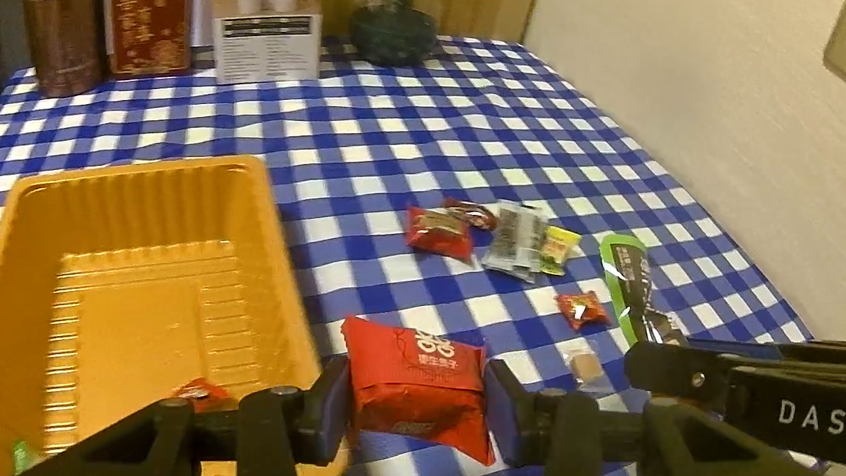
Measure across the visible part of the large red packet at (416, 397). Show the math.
Physical size: about 3.1 cm
Endpoints: (406, 434), (433, 337)
Apparent size = sqrt((433 - 406)^2 + (434 - 337)^2) = 101 px
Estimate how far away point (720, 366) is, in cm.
14.4
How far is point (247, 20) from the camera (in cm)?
54.7
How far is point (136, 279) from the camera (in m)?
0.351
